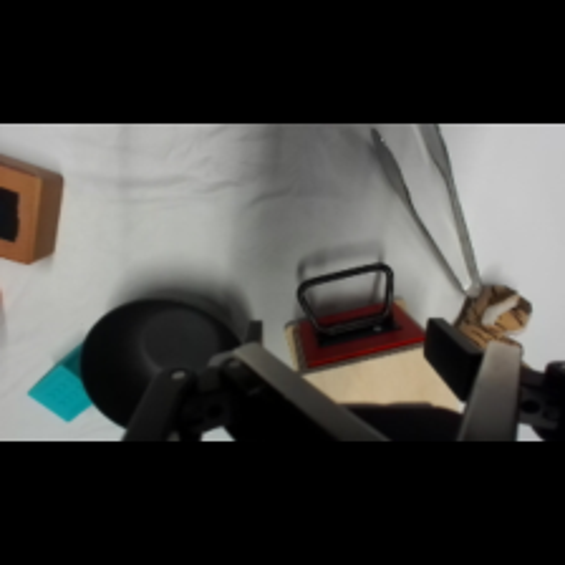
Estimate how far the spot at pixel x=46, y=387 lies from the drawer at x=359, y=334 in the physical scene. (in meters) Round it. 0.35 m.
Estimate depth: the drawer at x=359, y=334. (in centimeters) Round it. 33 cm.
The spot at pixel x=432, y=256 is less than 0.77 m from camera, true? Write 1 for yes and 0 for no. 1
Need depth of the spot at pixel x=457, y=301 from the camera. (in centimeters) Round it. 40 cm.
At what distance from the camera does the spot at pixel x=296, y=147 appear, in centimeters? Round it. 32 cm.
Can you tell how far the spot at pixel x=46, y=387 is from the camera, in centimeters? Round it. 33 cm.
